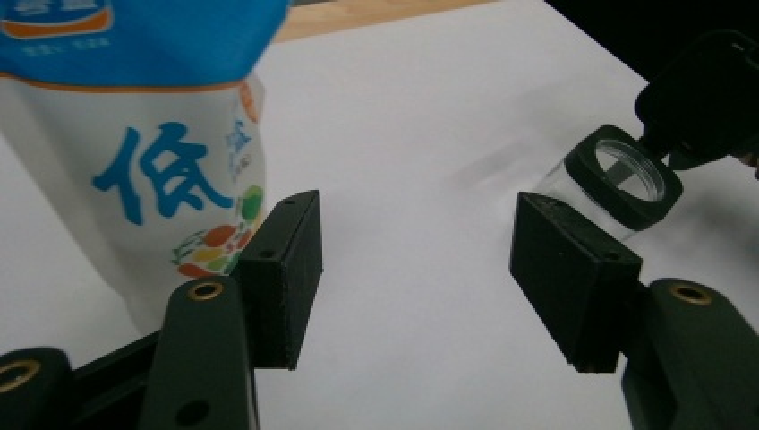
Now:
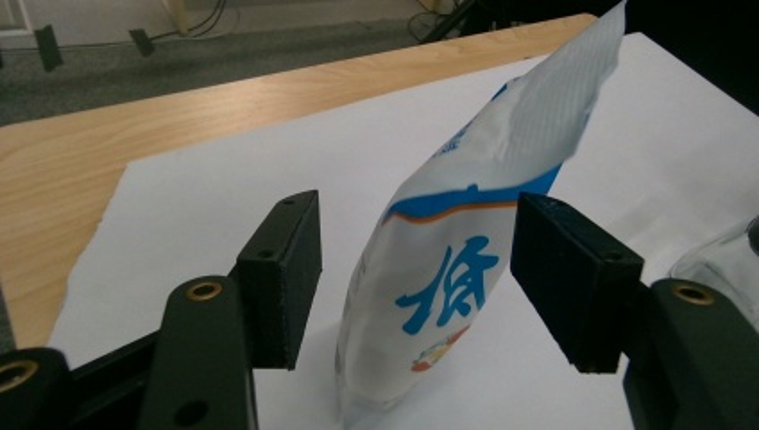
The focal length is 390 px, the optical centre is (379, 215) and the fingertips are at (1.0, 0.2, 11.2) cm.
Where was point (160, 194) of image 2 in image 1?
out of view
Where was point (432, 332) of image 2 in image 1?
[161, 223]
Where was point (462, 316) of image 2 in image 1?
[196, 209]
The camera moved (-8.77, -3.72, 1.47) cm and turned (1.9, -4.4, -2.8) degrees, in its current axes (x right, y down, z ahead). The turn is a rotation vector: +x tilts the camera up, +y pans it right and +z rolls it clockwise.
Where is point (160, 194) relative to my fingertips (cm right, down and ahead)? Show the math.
Same point in image 1: out of view, so can't triangulate
Estimated depth ≈ 24.3 cm
Right of the camera ≈ -13.8 cm
Down from the camera ≈ -1.3 cm
Offset = (right, down, depth) - fingertips = (-13.8, -1.3, 24.3) - (1.0, 0.2, 11.2) = (-14.8, -1.5, 13.1) cm
Would the fingertips close on that exact spot? no
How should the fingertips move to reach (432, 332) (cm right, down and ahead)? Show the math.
Same point in image 1: (161, 223)
Lens distortion: small
With the camera's turn undone = (161, 223) rotated by (-1.9, 4.4, 2.8) degrees = (198, 226)
Shift in x = 198 - 432 = -234 px
Pixels from centre = 198 - 379 = -181 px
Depth = (focal length × move right - pixels from centre × move ahead) / shift = (390 × (-8.77) - (-181) × 1.47) / (-234) = (-3420.3 - (-266.07)) / (-234) = -3154.23 / (-234) = 13.5 cm
Right of the camera = (x - centre x) × depth / focal length = (432 - 379) × 13.5 / 390 = 1.8 cm
Down from the camera = (y - centre y) × depth / focal length = (332 - 215) × 13.5 / 390 = 4.0 cm
Offset = (right, down, depth) - fingertips = (1.8, 4.0, 13.5) - (1.0, 0.2, 11.2) = (0.8, 3.8, 2.3) cm
Would the fingertips close on that exact spot? no
